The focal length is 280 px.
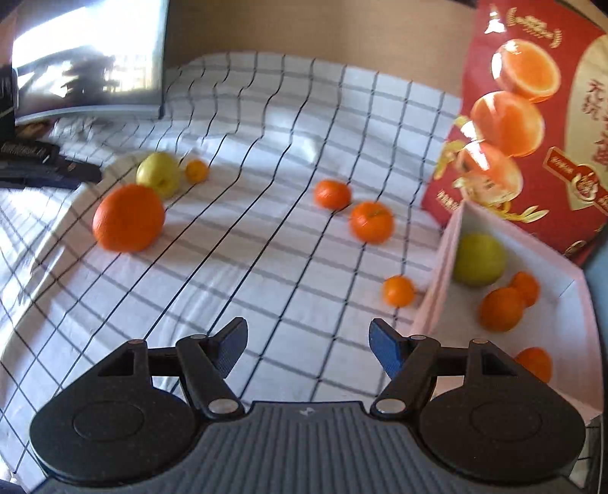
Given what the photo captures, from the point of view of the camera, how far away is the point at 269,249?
29.0cm

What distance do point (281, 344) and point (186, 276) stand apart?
11.2 centimetres

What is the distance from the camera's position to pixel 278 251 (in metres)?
0.289

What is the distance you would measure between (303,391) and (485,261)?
21.2 centimetres

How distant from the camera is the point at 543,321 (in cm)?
24.9

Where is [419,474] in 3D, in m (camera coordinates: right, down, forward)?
(0.020, 0.039, 0.037)

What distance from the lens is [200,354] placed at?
0.079m

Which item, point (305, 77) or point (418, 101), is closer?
point (418, 101)

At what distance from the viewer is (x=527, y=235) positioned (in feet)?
0.834

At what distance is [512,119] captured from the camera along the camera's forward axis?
21.7cm

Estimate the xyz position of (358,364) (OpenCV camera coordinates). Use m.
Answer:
(0.041, 0.086, 0.212)

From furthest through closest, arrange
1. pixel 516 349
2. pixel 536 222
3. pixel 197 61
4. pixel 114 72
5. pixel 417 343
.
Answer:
pixel 197 61
pixel 114 72
pixel 536 222
pixel 516 349
pixel 417 343

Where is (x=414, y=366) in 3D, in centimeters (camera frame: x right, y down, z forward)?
(3.1, 3.2, 7.4)

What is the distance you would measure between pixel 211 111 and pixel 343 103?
20.6cm

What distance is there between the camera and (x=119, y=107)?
326 millimetres

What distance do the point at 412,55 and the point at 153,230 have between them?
1.256ft

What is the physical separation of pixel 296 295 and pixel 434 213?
22.9cm

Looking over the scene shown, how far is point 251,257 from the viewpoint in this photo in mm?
280

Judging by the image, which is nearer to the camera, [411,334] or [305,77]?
[411,334]

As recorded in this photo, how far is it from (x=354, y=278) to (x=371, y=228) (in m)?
0.057

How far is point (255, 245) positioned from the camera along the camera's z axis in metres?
0.291

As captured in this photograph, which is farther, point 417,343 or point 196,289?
point 196,289

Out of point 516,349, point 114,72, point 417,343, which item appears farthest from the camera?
point 114,72
